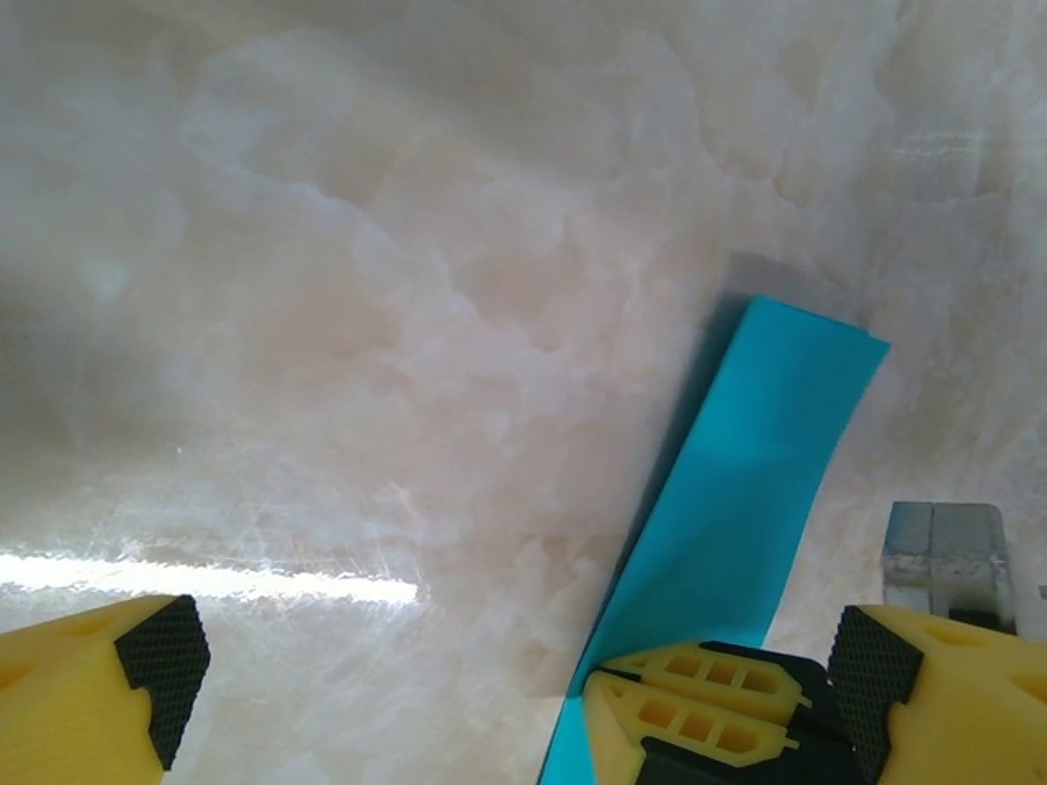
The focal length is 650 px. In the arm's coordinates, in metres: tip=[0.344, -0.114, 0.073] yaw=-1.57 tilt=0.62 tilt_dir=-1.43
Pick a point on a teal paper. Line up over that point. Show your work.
Teal paper: pixel (710, 560)
Going straight down, the gripper lands at: (360, 473)
Gap right in the picture ≈ 0.118 m
Gap up in the picture ≈ -0.065 m
Picture right, in the arm's axes = (cos(yaw), sin(yaw)) = (cos(-1.57), sin(-1.57)) = (0.001, -1.000)
Picture up, in the arm's axes = (-sin(yaw), cos(yaw)) = (1.000, 0.001)
Move = gap right × picture right + gap up × picture up = 0.118 × (0.001, -1.000) + (-0.065) × (1.000, 0.001) = (-0.065, -0.118) m
Target = tip + move = (0.344, -0.114) + (-0.065, -0.118) = (0.279, -0.232) m
Distance to move = √((-0.065)² + (-0.118)²) = 0.135 m
Already lined up (within 0.02 m)? 0.135 ≥ 0.02, so no
